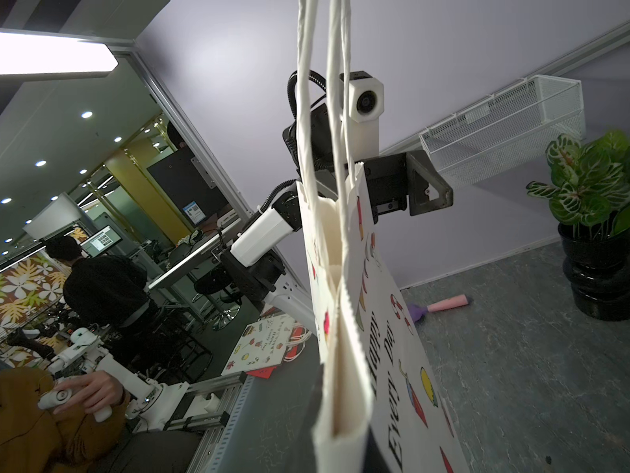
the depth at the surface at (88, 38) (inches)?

That's 22.8in.

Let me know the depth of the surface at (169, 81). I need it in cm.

73.3cm, roughly.

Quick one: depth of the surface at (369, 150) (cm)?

Depth: 26.9cm.

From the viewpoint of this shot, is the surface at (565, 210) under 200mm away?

no

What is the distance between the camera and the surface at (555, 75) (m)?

Depth: 0.520m.

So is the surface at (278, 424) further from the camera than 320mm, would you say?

yes

